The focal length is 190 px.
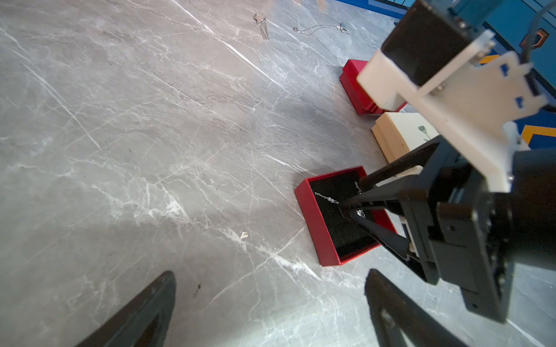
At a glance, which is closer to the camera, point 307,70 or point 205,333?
point 205,333

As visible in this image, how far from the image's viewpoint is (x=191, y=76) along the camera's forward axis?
0.253m

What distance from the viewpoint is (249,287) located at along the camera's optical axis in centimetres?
17.2

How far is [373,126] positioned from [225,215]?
260 millimetres

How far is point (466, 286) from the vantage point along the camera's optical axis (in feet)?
0.336

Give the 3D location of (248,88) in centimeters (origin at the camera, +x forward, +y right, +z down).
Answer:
(27.4, -3.4, -10.7)

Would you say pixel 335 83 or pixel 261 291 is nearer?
pixel 261 291

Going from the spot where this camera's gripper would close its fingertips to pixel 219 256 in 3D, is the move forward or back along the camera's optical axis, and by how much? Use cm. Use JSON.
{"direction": "forward", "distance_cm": 8.0}

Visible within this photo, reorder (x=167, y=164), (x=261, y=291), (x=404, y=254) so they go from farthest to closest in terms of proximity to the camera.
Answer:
(x=167, y=164)
(x=261, y=291)
(x=404, y=254)

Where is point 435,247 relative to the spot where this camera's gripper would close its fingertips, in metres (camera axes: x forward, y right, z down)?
(0.014, 0.092, -0.010)

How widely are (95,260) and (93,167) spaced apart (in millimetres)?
77

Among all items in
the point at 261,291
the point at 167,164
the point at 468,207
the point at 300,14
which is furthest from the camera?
the point at 300,14

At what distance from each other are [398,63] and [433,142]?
7.7 centimetres

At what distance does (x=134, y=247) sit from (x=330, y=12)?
565 millimetres

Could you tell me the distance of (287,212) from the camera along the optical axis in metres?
0.213

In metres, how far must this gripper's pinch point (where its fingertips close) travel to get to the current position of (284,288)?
0.100

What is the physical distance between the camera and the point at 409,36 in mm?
96

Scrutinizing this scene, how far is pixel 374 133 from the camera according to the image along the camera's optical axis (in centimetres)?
30.6

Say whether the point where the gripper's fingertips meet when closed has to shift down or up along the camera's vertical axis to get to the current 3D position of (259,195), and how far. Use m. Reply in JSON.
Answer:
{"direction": "up", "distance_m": 0.024}

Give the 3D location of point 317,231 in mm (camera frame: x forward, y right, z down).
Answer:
(196, 46, 58)

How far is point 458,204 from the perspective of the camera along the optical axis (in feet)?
0.299

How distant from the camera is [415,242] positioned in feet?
0.397

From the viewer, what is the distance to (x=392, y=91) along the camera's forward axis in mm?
110

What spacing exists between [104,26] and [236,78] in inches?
6.72

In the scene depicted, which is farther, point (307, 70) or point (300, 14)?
point (300, 14)

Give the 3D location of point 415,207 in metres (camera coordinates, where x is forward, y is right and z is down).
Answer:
(0.110, 0.081, 0.020)
